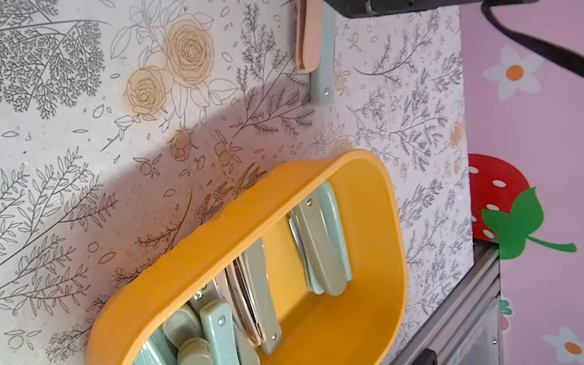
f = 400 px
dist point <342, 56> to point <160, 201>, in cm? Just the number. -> 20.9
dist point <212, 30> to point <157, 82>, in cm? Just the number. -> 5.5
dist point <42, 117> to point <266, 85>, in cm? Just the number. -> 16.6
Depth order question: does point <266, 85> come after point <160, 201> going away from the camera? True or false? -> true
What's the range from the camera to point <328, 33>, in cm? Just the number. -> 34.2
